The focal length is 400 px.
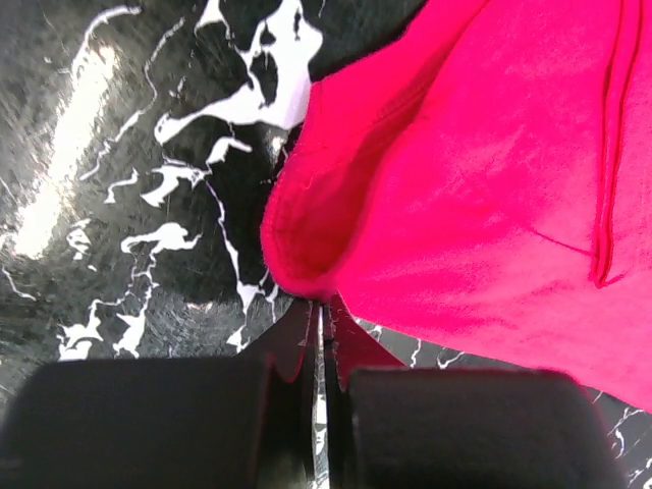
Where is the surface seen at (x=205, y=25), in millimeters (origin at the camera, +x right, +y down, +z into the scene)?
(-33, -61, 108)

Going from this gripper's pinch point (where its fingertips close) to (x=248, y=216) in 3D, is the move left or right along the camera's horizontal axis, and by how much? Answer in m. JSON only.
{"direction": "left", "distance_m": 0.025}

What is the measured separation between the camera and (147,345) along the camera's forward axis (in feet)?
0.468

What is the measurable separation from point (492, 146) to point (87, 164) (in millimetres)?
135

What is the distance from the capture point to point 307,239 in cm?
14.0

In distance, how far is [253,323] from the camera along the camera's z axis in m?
0.152

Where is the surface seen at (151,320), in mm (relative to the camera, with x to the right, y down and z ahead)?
(-62, 25, 139)

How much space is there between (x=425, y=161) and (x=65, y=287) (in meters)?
0.126

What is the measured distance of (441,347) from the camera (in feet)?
0.613

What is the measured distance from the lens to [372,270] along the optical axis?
14.9 cm

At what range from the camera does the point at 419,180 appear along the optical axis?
0.142m

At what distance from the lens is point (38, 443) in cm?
3.0

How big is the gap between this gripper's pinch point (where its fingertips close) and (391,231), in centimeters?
3.6

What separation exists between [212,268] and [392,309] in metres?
0.071

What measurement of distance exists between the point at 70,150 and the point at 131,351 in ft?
0.237

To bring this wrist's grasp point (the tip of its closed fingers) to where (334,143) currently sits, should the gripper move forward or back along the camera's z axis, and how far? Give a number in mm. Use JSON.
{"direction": "back", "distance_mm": 18}

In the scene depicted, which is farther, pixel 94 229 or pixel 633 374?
pixel 633 374

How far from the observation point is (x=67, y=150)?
11.0 centimetres

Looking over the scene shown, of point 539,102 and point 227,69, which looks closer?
point 227,69

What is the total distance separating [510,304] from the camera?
0.179 meters

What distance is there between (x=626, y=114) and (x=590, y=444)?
173 mm

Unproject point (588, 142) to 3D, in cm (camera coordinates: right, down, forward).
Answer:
(10.5, -4.3, 15.8)

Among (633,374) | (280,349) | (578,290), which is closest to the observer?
(280,349)

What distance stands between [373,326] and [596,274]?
112mm

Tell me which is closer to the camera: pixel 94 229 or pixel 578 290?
pixel 94 229

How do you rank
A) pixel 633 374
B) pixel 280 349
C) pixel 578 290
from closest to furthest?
1. pixel 280 349
2. pixel 578 290
3. pixel 633 374

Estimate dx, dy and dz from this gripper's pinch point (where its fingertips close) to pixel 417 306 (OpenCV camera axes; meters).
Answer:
(0.038, 0.004, 0.012)
